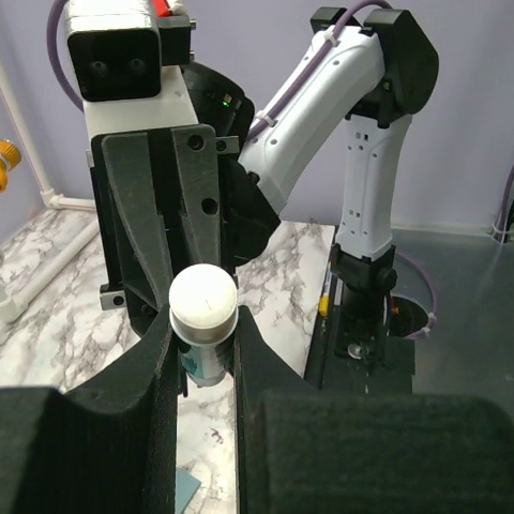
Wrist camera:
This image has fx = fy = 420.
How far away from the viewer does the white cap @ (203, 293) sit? About 107 mm.
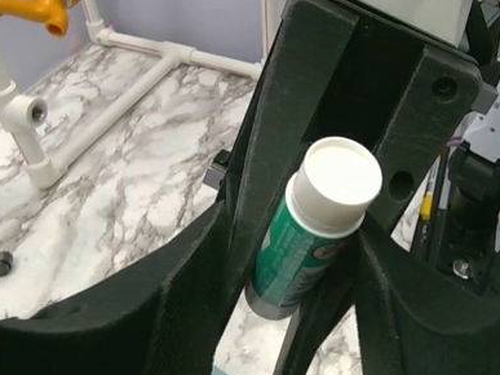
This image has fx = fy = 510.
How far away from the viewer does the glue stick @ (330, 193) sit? About 106 mm.
